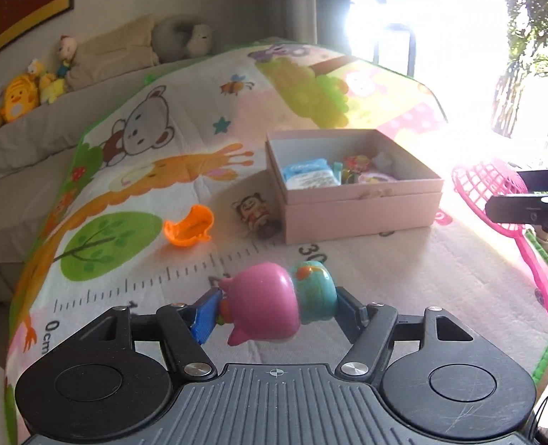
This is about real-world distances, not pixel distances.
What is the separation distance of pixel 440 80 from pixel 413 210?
2666mm

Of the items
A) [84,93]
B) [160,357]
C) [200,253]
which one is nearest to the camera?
[160,357]

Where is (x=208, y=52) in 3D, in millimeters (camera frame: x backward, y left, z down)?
(-1089, 321, -840)

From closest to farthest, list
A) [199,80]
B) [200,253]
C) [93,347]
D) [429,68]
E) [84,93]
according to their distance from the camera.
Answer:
1. [93,347]
2. [200,253]
3. [199,80]
4. [84,93]
5. [429,68]

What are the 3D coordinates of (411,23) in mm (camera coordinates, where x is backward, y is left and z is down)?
(-1816, -1350, -1976)

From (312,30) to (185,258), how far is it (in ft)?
2.989

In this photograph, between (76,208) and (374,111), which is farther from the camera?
(374,111)

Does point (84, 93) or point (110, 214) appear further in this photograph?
point (84, 93)

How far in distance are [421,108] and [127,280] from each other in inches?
25.43

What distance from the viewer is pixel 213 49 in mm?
1122

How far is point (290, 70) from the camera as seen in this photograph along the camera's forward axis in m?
0.569

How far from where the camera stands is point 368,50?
2761 millimetres

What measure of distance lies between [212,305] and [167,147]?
589 mm

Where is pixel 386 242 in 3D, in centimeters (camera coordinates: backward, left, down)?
(-28.9, -13.0, 2.2)

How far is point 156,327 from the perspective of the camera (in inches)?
3.39

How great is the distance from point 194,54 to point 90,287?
1.194 m

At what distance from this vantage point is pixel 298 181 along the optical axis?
1.048 feet

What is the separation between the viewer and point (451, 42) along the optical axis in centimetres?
162.7

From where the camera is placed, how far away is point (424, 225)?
0.306 meters

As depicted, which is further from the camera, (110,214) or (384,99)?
(384,99)

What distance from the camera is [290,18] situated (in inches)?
29.65

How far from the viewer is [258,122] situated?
1.864ft

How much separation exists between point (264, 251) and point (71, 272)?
0.817 feet
